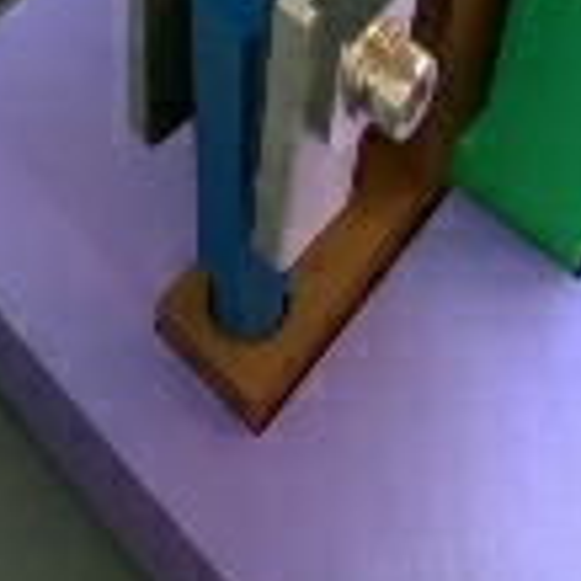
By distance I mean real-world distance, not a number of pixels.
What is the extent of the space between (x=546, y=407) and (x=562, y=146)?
0.141ft

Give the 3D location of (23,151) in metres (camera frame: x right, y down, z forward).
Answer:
(-0.073, -0.029, 0.222)

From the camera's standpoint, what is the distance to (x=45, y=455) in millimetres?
239

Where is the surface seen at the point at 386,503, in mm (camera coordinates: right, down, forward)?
(20, 34, 178)

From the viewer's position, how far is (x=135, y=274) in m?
0.204

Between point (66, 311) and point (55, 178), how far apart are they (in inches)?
1.33

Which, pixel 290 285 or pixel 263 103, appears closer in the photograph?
pixel 263 103

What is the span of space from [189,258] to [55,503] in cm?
7.1

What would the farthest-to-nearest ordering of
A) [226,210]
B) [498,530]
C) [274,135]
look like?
[498,530]
[226,210]
[274,135]

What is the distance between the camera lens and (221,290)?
17.4 cm

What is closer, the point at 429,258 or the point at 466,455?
the point at 466,455

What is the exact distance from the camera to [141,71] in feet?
0.469

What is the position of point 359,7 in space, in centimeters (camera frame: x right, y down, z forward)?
(0.9, -2.7, 11.0)

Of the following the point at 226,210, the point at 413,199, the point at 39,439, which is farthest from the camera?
the point at 39,439

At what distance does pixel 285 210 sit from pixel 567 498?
3.30 inches

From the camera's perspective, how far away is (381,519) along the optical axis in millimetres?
177

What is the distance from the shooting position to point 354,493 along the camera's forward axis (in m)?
0.179

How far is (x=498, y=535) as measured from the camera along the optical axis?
176 millimetres

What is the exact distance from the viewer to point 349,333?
0.198 meters

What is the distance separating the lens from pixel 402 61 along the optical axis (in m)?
0.115
